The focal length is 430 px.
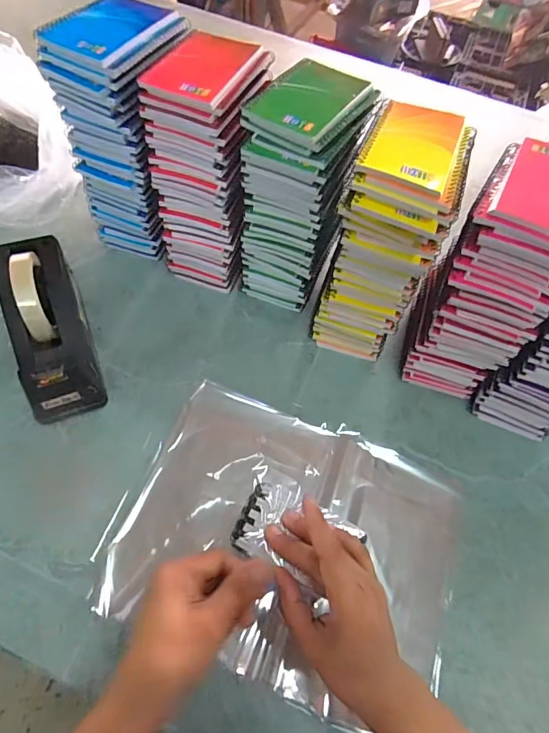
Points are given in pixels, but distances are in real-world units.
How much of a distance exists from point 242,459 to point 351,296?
0.228 m

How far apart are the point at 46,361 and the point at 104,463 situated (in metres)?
0.126

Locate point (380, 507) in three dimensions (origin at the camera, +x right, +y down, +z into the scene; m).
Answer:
(0.118, 0.156, 0.479)

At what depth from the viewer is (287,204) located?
0.481 meters

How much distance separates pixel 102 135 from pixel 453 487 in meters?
0.570

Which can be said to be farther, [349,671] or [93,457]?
[93,457]

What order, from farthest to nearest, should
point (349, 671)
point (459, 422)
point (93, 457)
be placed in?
point (459, 422) > point (93, 457) > point (349, 671)

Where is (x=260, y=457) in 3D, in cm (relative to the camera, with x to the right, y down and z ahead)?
(-1.6, 10.4, 49.9)

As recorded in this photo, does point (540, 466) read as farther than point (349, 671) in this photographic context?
Yes

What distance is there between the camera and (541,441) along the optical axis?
0.537 meters

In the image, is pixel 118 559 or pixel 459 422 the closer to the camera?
pixel 118 559

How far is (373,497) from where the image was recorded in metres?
0.483

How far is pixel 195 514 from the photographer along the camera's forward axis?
0.461 metres

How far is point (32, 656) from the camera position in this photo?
39.6 cm

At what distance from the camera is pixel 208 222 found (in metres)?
0.533

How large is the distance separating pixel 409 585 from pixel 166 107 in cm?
54.6

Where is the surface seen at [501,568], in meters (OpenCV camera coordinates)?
(0.243, 0.215, 0.462)

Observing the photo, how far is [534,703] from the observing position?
0.406m

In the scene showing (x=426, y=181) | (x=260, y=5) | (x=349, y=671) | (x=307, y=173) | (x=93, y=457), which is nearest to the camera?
(x=349, y=671)

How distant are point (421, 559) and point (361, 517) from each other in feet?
0.239

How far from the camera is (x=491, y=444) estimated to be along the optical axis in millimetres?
529

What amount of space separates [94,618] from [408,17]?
105.40 inches

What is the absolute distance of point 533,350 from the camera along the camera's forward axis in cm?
44.8
